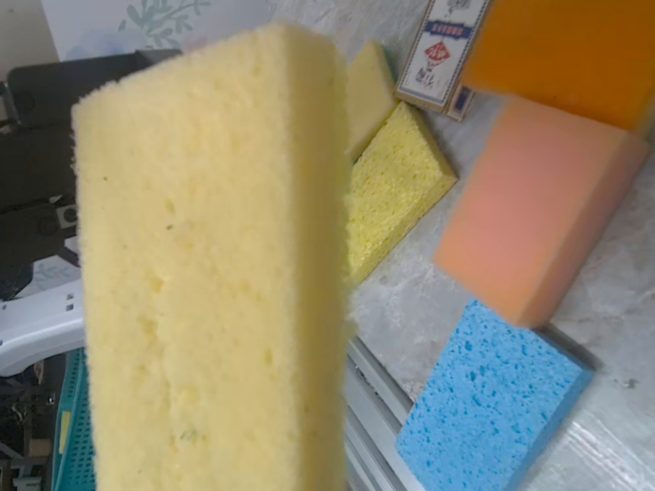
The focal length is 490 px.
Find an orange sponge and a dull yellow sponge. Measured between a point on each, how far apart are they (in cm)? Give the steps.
Orange sponge: at (558, 165), depth ≈ 24.5 cm
Dull yellow sponge: at (370, 98), depth ≈ 38.8 cm
Gap across the image ≈ 10.9 cm
Depth gap = 38.8 - 24.5 = 14.3 cm
Straight-line distance = √(gap across the image² + depth gap²) = √(10.9² + 14.3²) = 18.0 cm
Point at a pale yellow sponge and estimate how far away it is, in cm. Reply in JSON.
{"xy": [211, 165], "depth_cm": 9.3}
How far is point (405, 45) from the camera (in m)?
0.389
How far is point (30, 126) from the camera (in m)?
0.191
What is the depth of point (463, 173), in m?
0.329
